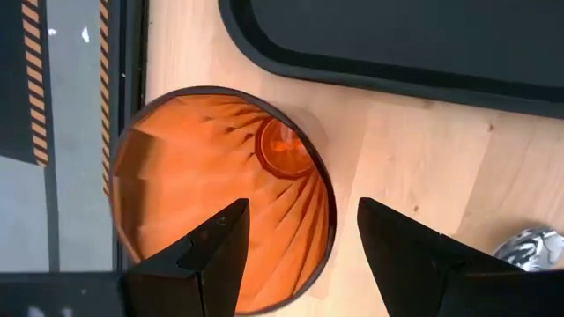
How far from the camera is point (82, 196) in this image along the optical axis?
32.3cm

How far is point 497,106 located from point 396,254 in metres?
0.179

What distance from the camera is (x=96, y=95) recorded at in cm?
29.4

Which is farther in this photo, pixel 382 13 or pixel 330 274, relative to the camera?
pixel 330 274

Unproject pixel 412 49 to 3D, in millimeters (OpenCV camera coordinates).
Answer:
(99, -87, 219)

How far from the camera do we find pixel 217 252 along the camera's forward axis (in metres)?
0.068

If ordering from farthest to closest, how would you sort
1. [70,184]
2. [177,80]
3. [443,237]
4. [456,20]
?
[70,184], [177,80], [456,20], [443,237]

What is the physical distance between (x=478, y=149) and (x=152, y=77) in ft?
0.968

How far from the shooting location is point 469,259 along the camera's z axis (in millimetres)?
59

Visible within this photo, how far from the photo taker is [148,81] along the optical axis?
27.7 cm

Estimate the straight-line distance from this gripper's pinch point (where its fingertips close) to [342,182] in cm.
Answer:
15.2

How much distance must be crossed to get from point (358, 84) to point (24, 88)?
0.359m

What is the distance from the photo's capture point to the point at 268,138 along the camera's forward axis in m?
0.256

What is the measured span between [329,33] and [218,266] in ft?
0.700

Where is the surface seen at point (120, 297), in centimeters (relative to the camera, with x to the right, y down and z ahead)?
(-2.1, 1.7, 3.6)

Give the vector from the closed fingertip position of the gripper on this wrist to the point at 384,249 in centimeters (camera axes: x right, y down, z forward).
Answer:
(2.2, 0.9, -1.8)

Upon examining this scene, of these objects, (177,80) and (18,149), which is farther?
(18,149)

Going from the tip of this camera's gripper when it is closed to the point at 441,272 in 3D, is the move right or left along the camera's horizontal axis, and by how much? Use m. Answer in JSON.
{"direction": "right", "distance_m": 0.025}

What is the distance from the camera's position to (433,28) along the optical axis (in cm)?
21.4

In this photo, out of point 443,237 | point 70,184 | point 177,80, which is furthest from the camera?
point 70,184

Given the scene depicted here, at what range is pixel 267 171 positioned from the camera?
0.853ft

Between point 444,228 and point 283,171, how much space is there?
0.485 feet

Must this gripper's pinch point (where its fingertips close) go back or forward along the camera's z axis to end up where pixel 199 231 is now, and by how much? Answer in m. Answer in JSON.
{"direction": "back", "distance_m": 0.034}

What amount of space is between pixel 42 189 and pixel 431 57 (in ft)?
1.428

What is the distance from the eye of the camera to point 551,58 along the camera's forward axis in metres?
0.201

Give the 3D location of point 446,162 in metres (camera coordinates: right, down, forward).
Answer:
(0.132, 0.000, 0.232)

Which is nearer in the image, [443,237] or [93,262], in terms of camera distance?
[443,237]
